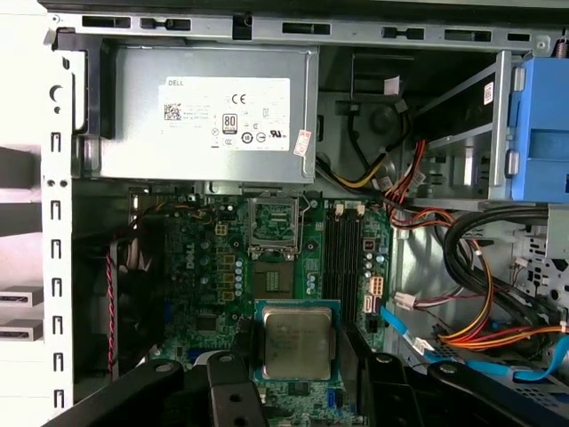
Give a pixel on a grey power supply, and its distance along the optical axis in millimetres. It may not be in the frame, in which case answer "absent".
Answer:
[210, 111], 209 mm
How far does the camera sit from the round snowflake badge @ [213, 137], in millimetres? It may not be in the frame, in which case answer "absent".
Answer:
absent
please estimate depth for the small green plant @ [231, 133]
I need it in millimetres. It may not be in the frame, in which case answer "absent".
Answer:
absent
depth from camera for the open cpu socket @ [273, 221]
I need it in millimetres. It may not be in the frame, in which case answer "absent".
Answer:
355 mm
Can you tell how far pixel [308, 286] is from the camera, in millimetres?
Answer:
360 mm
In this image, is pixel [365, 124] over 300 mm away from the camera?
Answer:
yes
